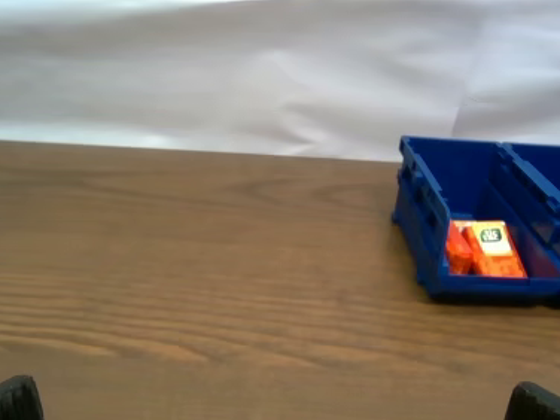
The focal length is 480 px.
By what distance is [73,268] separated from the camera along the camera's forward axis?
1.290ft

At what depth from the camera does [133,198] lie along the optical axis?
502 mm

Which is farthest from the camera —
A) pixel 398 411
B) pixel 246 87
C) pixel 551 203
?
pixel 246 87

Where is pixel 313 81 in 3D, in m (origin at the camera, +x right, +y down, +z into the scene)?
(0.039, -0.150, 0.574)

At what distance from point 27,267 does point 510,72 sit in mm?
544

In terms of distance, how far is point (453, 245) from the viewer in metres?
0.398

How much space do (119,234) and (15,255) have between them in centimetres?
8.9

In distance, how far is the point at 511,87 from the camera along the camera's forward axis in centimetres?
57.5

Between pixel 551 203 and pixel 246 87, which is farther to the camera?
pixel 246 87

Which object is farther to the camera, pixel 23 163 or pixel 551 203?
pixel 23 163

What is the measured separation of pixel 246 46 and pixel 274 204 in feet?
0.619

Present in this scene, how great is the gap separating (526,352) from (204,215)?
303 millimetres

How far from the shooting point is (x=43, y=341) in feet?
1.053

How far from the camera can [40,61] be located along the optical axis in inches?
22.36

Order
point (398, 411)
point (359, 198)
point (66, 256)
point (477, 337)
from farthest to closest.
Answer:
1. point (359, 198)
2. point (66, 256)
3. point (477, 337)
4. point (398, 411)

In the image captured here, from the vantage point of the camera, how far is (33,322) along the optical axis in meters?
0.337

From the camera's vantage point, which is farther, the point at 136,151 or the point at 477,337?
the point at 136,151

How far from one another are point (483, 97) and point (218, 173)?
1.063 feet

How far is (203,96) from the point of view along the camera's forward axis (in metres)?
0.587

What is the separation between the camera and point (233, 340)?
1.101ft

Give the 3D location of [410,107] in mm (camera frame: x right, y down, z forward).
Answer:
(155, -121, 589)

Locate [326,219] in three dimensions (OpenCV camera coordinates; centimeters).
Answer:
(4.7, 1.0, 49.2)

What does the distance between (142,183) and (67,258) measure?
149 millimetres
